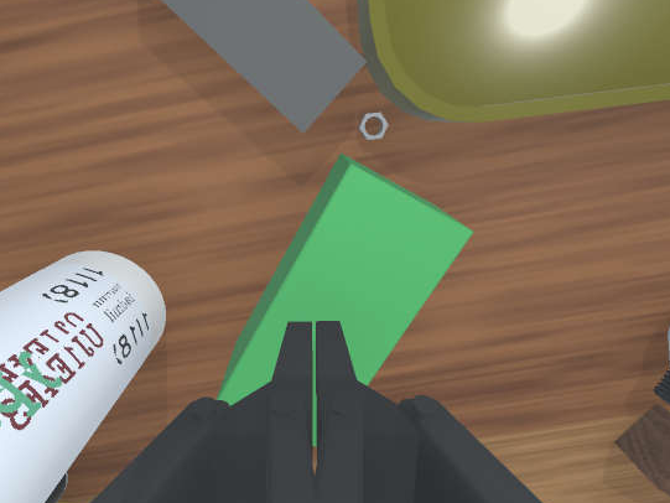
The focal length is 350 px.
What's the z-distance of the spot at [619, 138] from the camera? Give it in mm.
about 145 mm
What depth would a depth sensor at the camera report for the nut near [382, 125]? Give it in mm.
about 134 mm
Could you estimate how far the bottle near [3, 404] is from the camera? Give it in mm.
about 82 mm
how far away is the block near [349, 276] from the nut near [382, 125]
Give it in mm.
about 61 mm
what is distance of the block near [349, 276] to the camera
Give it in mm.
about 116 mm
In this picture, how far from the camera is the spot at [585, 482]? Give it in mm.
about 212 mm
Camera distance of the spot at [265, 104]? Give it in mm.
about 131 mm
